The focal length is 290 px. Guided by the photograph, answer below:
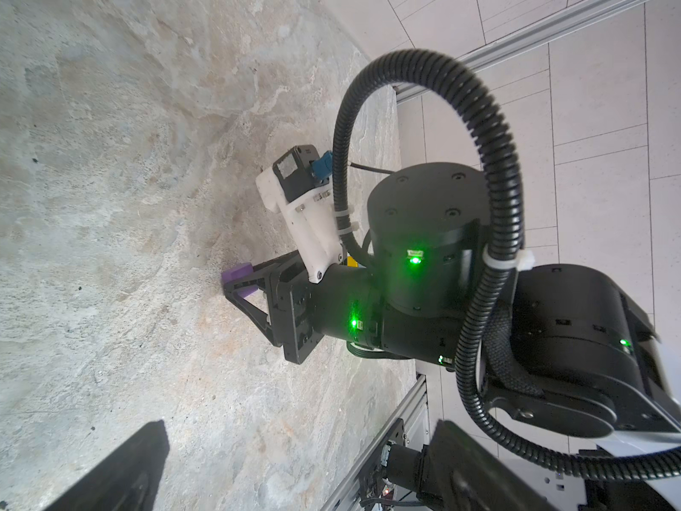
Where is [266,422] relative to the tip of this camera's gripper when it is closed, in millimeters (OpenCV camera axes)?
(-71, 124, 220)

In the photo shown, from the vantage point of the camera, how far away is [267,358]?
12.58 inches

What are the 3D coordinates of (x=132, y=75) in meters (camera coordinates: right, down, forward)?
(-0.168, -0.136, 0.215)

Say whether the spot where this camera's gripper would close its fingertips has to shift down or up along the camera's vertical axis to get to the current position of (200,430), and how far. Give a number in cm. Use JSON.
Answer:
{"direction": "down", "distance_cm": 9.5}

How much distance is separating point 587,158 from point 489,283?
2.446ft

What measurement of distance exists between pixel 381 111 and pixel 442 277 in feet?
2.106

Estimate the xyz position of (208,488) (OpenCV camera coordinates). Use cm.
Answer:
(-12.3, 20.4, 24.0)

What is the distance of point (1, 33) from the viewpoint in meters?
0.151

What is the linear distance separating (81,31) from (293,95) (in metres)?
0.249

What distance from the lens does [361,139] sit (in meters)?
0.584

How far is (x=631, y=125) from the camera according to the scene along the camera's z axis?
66.7cm

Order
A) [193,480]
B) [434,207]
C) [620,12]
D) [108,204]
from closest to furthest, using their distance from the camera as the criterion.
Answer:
[434,207] < [108,204] < [193,480] < [620,12]

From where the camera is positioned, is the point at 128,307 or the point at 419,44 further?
the point at 419,44

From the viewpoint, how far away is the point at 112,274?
189 mm

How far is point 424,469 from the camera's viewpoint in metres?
0.508

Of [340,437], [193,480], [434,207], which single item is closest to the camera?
[434,207]

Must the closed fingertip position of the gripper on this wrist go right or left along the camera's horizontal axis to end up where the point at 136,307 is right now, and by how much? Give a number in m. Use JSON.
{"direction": "left", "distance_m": 0.146}

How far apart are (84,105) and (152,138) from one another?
4.8 cm

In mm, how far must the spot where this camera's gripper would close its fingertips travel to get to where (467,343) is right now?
98

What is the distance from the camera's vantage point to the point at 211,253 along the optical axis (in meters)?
0.265

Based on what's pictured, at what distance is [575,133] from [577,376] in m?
0.732

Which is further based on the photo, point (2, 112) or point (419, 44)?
point (419, 44)

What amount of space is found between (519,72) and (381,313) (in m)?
0.777

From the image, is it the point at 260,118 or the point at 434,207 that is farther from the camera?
the point at 260,118

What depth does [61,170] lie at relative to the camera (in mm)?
169

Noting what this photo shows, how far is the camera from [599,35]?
0.681 m

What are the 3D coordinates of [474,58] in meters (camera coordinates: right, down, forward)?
(0.305, -0.426, 0.749)
